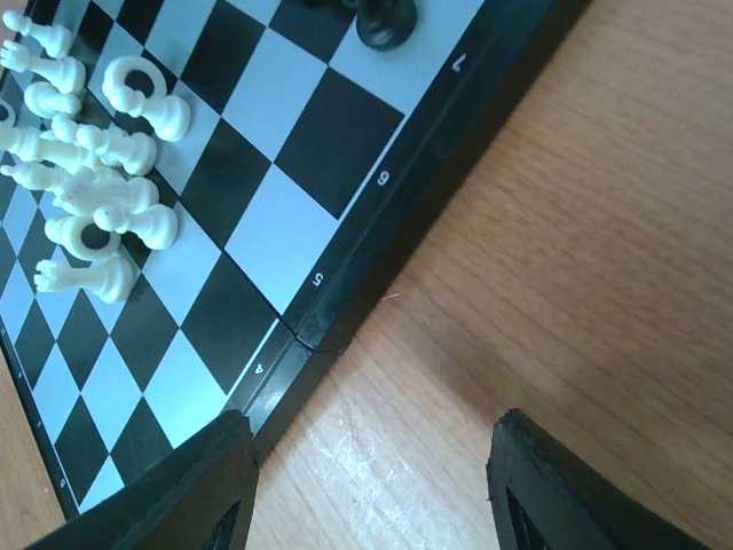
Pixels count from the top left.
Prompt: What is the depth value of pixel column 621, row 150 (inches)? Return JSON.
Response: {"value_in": 3.8}

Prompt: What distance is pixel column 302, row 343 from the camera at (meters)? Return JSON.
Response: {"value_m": 0.122}

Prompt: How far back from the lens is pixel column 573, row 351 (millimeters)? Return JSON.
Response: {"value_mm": 99}

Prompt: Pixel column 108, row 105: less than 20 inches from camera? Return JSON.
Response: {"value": true}

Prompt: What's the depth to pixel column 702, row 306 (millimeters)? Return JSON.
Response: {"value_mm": 87}

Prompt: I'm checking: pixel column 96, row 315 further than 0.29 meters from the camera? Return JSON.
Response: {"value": false}

